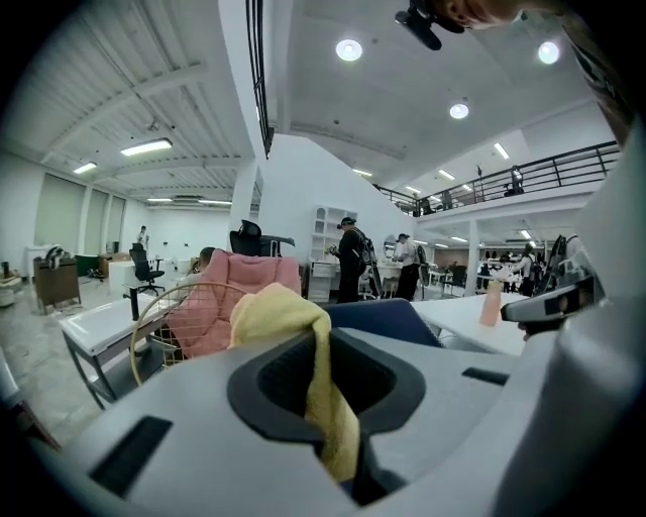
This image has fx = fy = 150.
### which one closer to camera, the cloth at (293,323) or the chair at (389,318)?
the cloth

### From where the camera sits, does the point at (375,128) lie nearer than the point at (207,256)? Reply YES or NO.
NO

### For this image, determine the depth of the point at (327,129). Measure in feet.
17.0 ft

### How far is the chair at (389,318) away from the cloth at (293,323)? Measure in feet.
0.9 ft

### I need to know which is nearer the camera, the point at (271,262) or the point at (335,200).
the point at (271,262)

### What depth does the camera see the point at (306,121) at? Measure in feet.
15.7 ft

